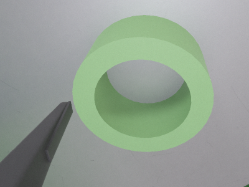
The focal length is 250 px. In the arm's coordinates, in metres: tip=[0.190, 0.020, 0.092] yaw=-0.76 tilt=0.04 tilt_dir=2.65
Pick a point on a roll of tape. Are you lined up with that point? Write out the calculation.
Roll of tape: pixel (136, 116)
Going straight down, the gripper lands at: (172, 57)
Error right in the image ~ -0.030 m
Error up in the image ~ -0.077 m
Image right, in the arm's axes = (cos(yaw), sin(yaw)) = (cos(-0.76), sin(-0.76)) = (0.725, -0.689)
Image up, in the arm's axes = (-sin(yaw), cos(yaw)) = (0.689, 0.725)
Move = error right * image right + error up * image up = -0.030 * (0.725, -0.689) + (-0.077) * (0.689, 0.725) = (-0.075, -0.035) m
Goal = tip + move = (0.190, 0.020) + (-0.075, -0.035) = (0.115, -0.015) m
Length of the move = sqrt((-0.075)**2 + (-0.035)**2) = 0.083 m
Lined up (within 0.02 m)? 0.083 >= 0.02, so no
